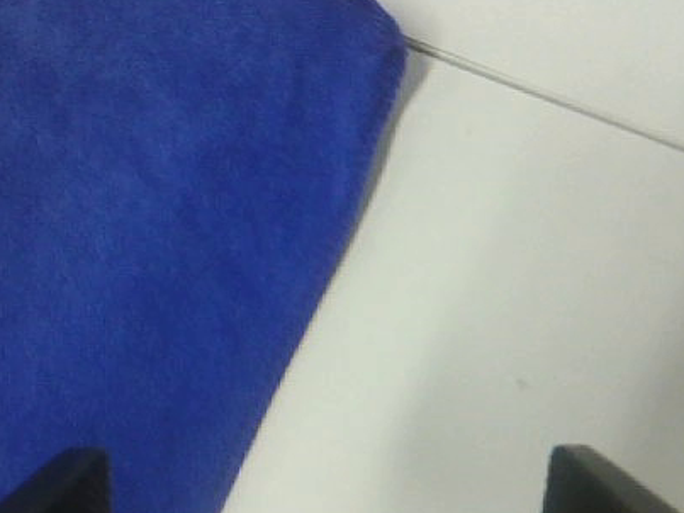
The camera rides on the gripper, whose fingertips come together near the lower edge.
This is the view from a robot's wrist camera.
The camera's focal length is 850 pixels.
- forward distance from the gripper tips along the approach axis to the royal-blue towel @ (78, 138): 17.2 centimetres
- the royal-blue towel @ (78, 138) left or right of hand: left
